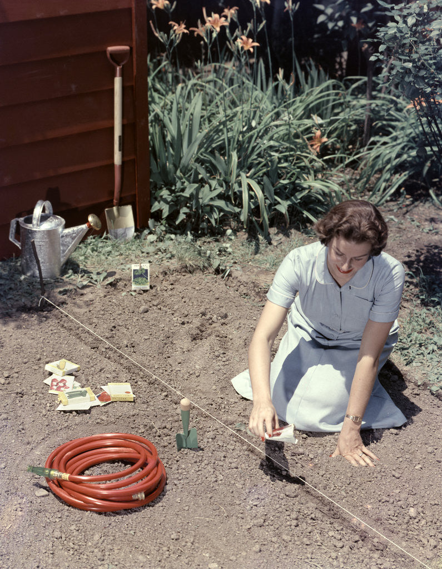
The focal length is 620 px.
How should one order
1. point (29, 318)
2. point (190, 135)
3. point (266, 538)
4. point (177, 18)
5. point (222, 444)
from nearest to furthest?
point (266, 538) → point (222, 444) → point (29, 318) → point (190, 135) → point (177, 18)

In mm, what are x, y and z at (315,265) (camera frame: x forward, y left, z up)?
(2959, -451, 92)

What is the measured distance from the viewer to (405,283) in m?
4.51

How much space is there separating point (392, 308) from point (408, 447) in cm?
77

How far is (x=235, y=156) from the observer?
4902mm

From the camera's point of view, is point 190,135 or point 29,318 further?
point 190,135

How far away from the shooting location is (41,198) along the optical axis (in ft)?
14.9

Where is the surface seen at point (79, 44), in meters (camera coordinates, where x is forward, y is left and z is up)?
(4.28, 0.98, 1.66)

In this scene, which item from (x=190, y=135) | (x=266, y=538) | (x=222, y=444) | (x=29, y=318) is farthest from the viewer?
(x=190, y=135)

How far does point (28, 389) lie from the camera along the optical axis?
340 centimetres

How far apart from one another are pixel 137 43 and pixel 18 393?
268cm

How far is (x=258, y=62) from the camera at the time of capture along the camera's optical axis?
717 centimetres

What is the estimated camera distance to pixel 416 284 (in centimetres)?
448

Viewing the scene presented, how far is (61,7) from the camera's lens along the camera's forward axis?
4.11 metres

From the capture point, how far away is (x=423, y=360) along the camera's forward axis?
3.74 m

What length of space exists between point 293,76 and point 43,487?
14.0 ft

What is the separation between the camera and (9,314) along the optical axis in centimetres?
402

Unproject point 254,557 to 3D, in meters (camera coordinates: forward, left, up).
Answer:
(2.50, -0.14, -1.10)

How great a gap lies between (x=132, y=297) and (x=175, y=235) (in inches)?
34.5

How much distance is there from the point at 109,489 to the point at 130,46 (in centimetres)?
324

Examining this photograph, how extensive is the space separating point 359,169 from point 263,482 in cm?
395

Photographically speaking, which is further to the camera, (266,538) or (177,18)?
(177,18)

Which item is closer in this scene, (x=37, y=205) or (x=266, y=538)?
(x=266, y=538)
